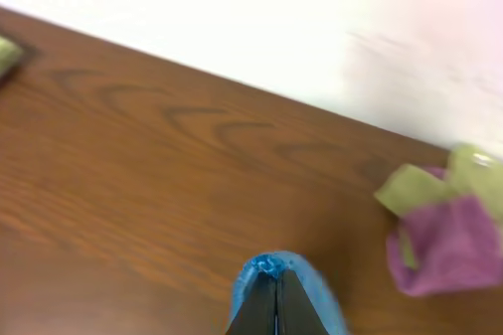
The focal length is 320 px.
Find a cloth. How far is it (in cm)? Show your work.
Pixel: (451, 232)
Edges: (389, 262), (500, 235)
Span in the image = √((500 − 389)² + (262 − 235)²) = 114 px
Real span ≈ 15.6 cm
Depth = focal length × real span ÷ span in the image = 320 × 15.6 ÷ 114 = 43.8 cm
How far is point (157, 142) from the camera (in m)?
0.503
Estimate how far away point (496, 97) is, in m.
0.459
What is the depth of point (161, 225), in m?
0.450
